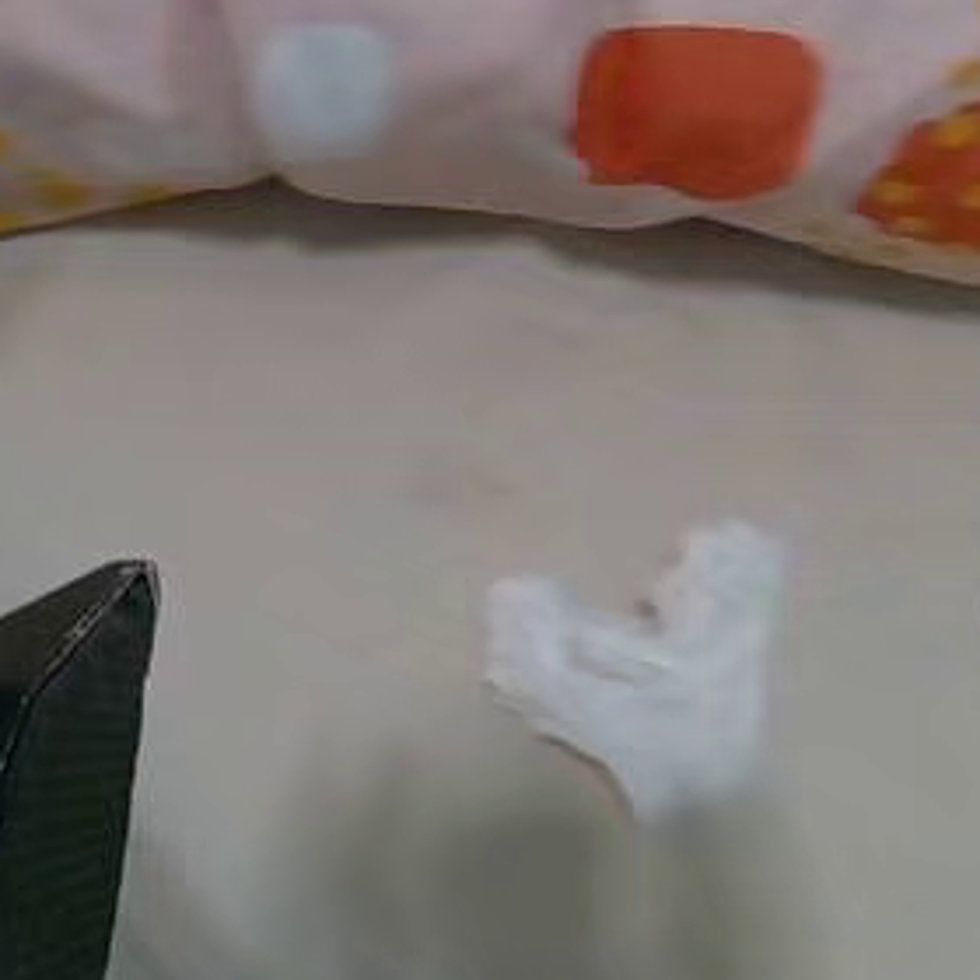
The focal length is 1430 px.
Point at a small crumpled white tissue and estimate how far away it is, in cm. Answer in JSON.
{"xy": [638, 656], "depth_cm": 35.6}
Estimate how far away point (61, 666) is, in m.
0.089
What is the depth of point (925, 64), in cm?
33.3
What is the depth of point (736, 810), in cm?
34.6
